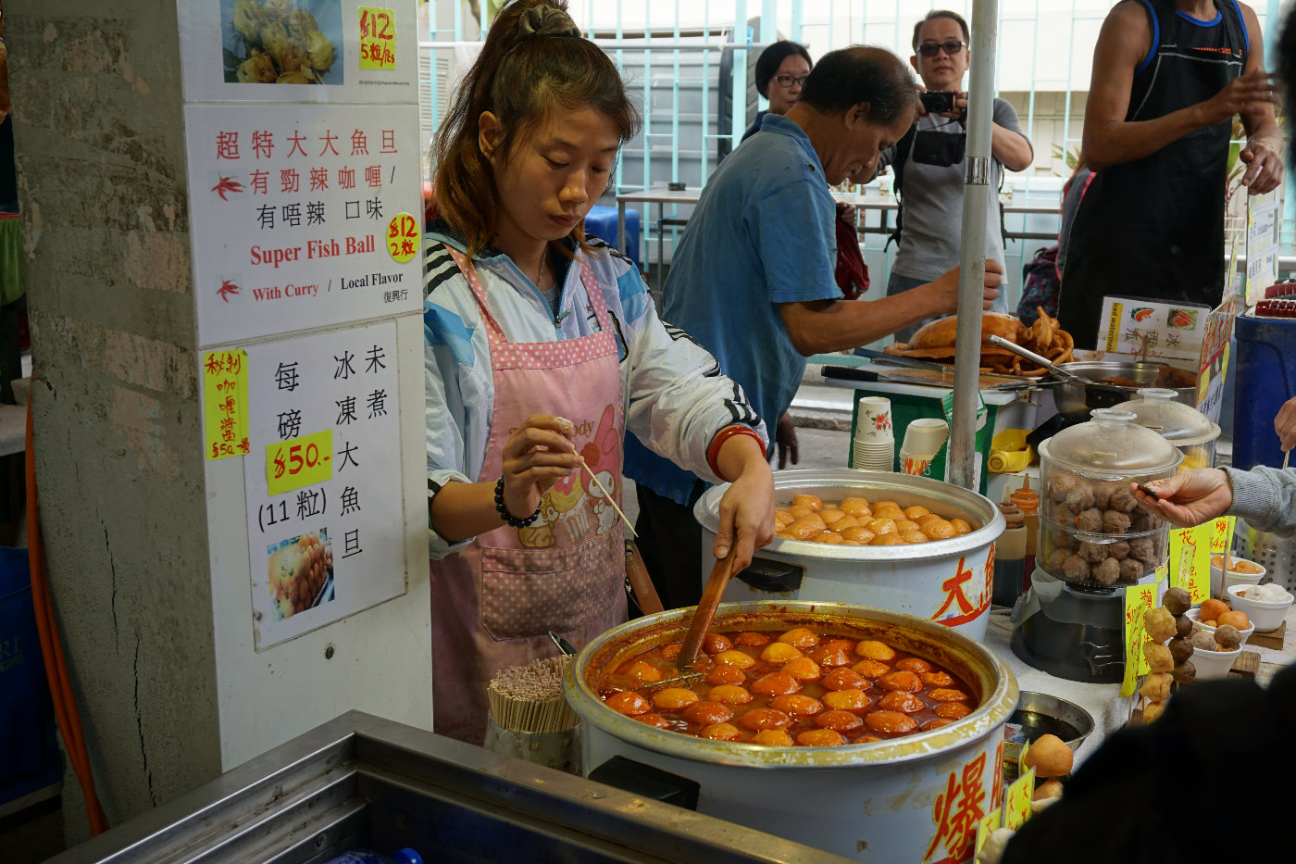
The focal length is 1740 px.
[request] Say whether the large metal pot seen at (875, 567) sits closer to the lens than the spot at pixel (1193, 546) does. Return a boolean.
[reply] true
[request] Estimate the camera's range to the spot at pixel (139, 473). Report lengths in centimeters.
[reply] 197.1 centimeters
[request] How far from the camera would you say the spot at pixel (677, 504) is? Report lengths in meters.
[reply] 3.386 meters
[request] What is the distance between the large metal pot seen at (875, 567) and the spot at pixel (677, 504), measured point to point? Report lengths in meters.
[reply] 1.101 meters
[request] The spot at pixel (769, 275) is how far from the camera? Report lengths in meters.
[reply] 3.334 meters
